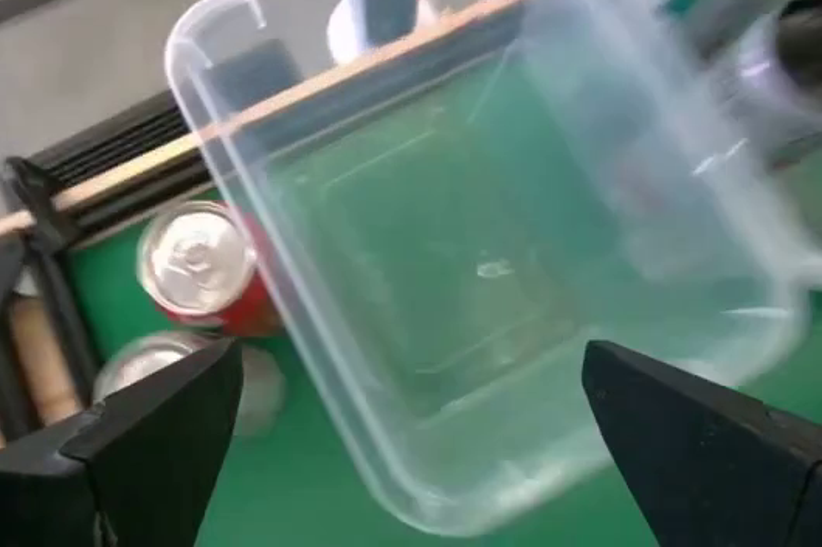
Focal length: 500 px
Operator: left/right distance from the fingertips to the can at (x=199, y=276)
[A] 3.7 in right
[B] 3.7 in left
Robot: [B] 3.7 in left
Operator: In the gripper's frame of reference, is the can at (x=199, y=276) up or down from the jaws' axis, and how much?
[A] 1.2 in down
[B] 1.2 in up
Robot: [A] 1.2 in down
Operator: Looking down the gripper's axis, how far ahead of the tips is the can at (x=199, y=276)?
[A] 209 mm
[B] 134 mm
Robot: [B] 134 mm
